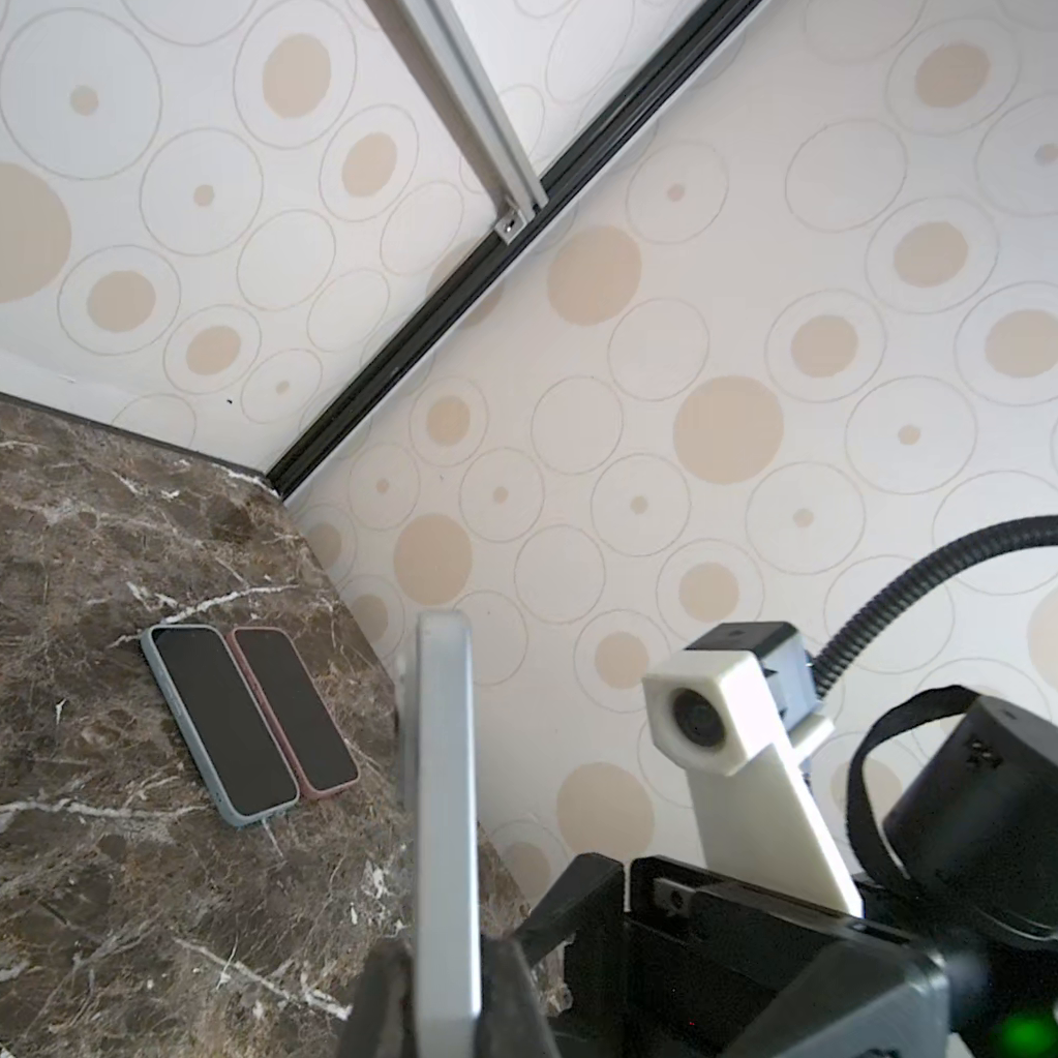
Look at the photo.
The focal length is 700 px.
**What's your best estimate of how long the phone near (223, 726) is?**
14.9 centimeters.

